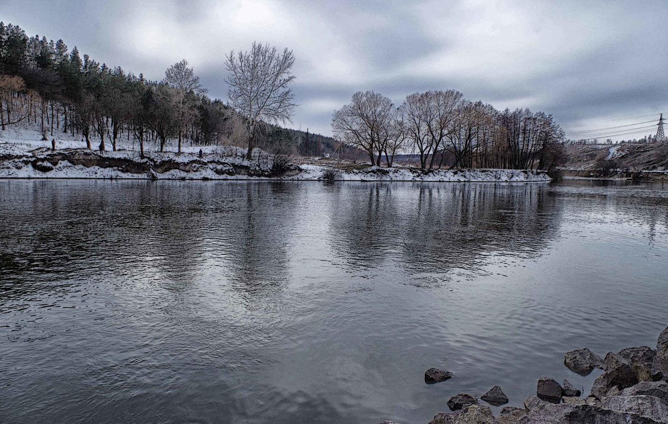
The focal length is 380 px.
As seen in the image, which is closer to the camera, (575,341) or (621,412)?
(621,412)

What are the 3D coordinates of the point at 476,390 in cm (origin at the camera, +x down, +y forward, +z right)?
(183, 390, 146)

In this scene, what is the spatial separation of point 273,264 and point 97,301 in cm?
336

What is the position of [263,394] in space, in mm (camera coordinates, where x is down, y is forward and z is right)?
(1781, 3734, -693)

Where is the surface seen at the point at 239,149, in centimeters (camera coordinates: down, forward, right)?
(-919, 5609, -1393)

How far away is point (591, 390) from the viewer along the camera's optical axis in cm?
392

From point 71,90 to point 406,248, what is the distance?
3141 inches

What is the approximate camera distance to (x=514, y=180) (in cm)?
6825

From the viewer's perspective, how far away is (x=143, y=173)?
150ft

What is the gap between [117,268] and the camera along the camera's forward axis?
302 inches

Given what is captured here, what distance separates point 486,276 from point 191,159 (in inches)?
1849

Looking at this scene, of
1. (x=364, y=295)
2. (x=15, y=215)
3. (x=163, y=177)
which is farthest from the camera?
(x=163, y=177)

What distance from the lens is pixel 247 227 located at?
12.6 meters

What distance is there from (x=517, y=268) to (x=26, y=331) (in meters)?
8.77

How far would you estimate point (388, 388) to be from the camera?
3918 millimetres

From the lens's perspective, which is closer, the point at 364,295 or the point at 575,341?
the point at 575,341

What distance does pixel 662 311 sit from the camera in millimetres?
6059

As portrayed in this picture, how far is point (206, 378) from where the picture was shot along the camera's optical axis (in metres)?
3.94

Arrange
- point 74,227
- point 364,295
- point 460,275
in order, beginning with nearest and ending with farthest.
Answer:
point 364,295 → point 460,275 → point 74,227

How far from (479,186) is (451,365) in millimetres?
48326

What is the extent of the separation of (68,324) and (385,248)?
7.13 metres

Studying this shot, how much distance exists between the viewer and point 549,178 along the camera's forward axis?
76.1 metres
